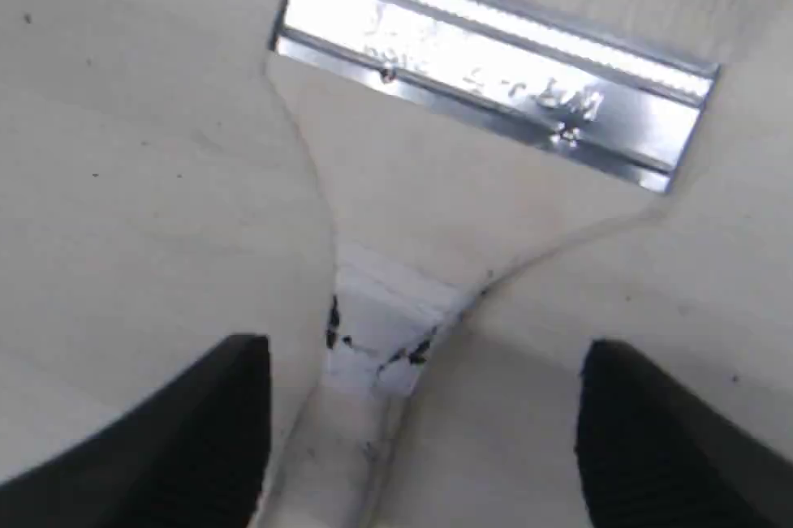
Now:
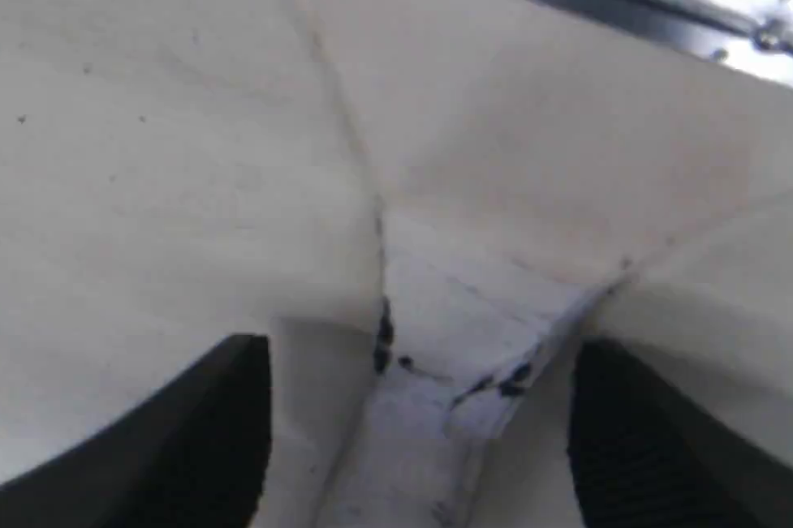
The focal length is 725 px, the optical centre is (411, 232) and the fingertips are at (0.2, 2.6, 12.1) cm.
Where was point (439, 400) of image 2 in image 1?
[369, 367]
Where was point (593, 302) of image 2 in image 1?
[472, 299]
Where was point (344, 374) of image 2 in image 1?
[306, 349]
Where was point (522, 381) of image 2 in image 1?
[424, 353]
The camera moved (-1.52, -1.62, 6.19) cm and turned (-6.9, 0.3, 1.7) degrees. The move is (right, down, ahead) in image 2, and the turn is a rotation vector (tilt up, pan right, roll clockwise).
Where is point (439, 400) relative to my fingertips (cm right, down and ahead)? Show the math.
Same point in image 1: (369, 367)
Lens distortion: small
With the camera's turn undone = (369, 367) rotated by (6.9, -0.3, -1.7) degrees = (369, 279)
Parallax in y = 279 - 400 = -121 px
Pixels from centre = 279 - 232 = 47 px
Depth = (focal length · move down - pixels from centre · move ahead) / parallax = (725 · (-1.62) - 47 · 6.19) / (-121) = (-1174.5 - 290.93) / (-121) = -1465.43 / (-121) = 12.1 cm
Right of the camera = (x - centre x) · depth / focal length = (439 - 411) · 12.1 / 725 = 0.5 cm
Down from the camera = (y - centre y) · depth / focal length = (400 - 232) · 12.1 / 725 = 2.8 cm
Offset = (right, down, depth) - fingertips = (0.5, 2.8, 12.1) - (0.2, 2.6, 12.1) = (0.3, 0.2, 0.0) cm
Is that point where the fingertips would close? yes
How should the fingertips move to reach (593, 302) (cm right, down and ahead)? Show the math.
Same point in image 1: (472, 299)
Lens distortion: small
With the camera's turn undone = (472, 299) rotated by (6.9, -0.3, -1.7) degrees = (469, 210)
Parallax in x = 469 - 593 = -124 px
Pixels from centre = 469 - 411 = 58 px
Depth = (focal length · move right - pixels from centre · move ahead) / parallax = (725 · (-1.52) - 58 · 6.19) / (-124) = (-1102 - 359.02) / (-124) = -1461.02 / (-124) = 11.8 cm
Right of the camera = (x - centre x) · depth / focal length = (593 - 411) · 11.8 / 725 = 3.0 cm
Down from the camera = (y - centre y) · depth / focal length = (302 - 232) · 11.8 / 725 = 1.1 cm
Offset = (right, down, depth) - fingertips = (3.0, 1.1, 11.8) - (0.2, 2.6, 12.1) = (2.8, -1.5, -0.3) cm
Is that point where the fingertips would close? maybe
